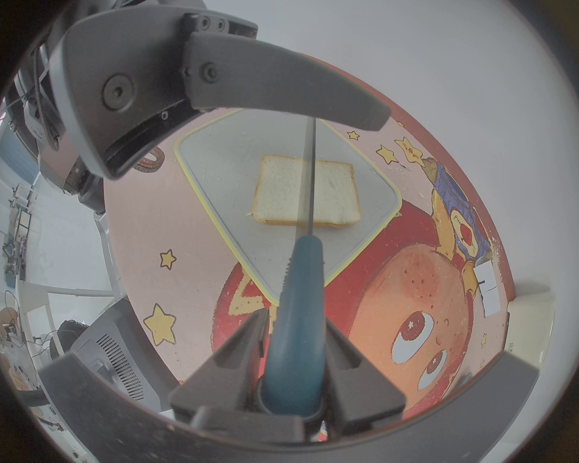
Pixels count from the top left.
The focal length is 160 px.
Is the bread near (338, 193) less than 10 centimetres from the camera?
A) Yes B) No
B

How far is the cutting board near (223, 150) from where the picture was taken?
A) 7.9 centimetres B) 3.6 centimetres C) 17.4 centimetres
C

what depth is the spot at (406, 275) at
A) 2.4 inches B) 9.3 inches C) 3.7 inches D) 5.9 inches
D

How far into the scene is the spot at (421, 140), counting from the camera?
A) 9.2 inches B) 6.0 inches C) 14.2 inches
A

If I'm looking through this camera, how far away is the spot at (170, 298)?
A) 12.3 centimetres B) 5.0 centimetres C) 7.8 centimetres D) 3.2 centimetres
A

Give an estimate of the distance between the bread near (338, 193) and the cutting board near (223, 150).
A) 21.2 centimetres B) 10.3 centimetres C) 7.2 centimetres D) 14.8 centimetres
D

